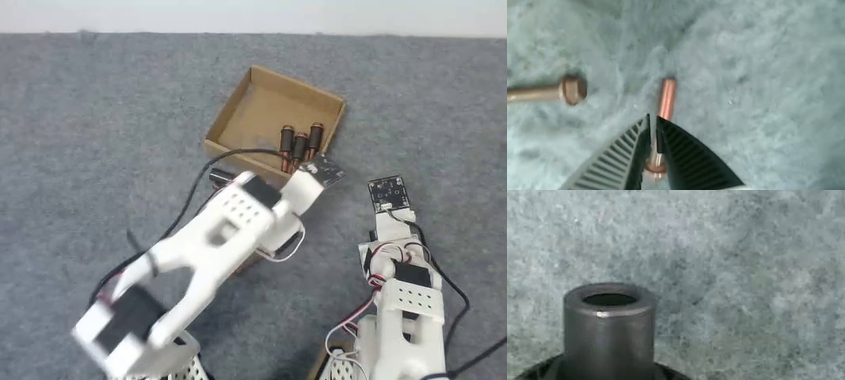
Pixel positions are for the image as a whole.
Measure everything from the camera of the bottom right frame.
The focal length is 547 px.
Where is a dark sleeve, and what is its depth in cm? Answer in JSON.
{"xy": [608, 349], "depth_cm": 10.9}
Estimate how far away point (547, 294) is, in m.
0.135
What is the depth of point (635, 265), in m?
0.139
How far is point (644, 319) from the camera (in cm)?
11.1
